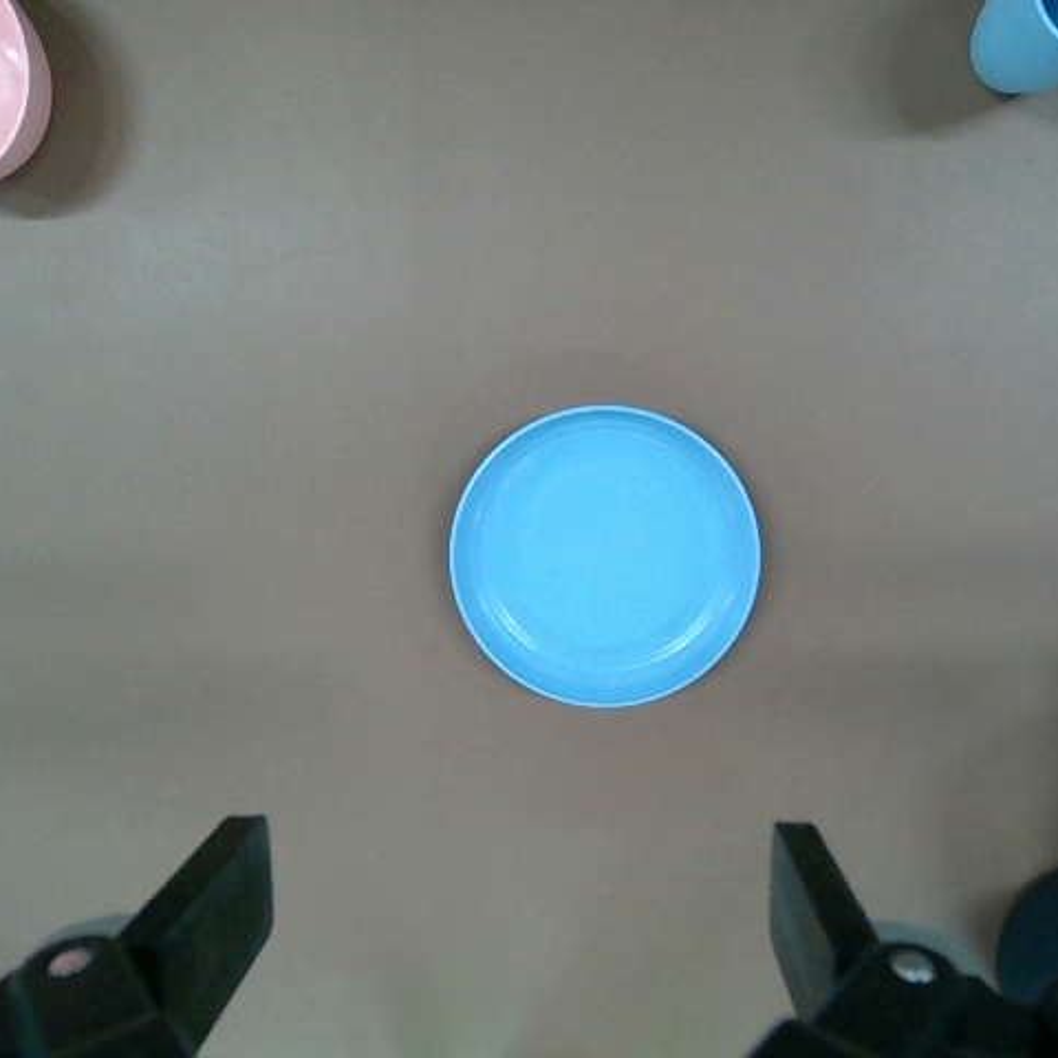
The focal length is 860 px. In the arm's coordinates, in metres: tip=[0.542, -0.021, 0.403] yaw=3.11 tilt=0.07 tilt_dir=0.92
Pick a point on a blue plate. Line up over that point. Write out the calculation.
Blue plate: at (607, 538)
Going straight down, the gripper lands at: (587, 517)
Offset right in the image ≈ 0.012 m
Offset up in the image ≈ -0.015 m
Image right, in the arm's axes = (cos(yaw), sin(yaw)) = (cos(3.11), sin(3.11)) = (-1.000, 0.032)
Image up, in the arm's axes = (-sin(yaw), cos(yaw)) = (-0.032, -1.000)
Move = offset right × image right + offset up × image up = 0.012 × (-1.000, 0.032) + (-0.015) × (-0.032, -1.000) = (-0.012, 0.015) m
New position = tip + move = (0.542, -0.021) + (-0.012, 0.015) = (0.530, -0.006) m
Length of the move = √((-0.012)² + 0.015²) = 0.019 m
Lined up already (within 0.02 m)? 0.019 < 0.02, so yes
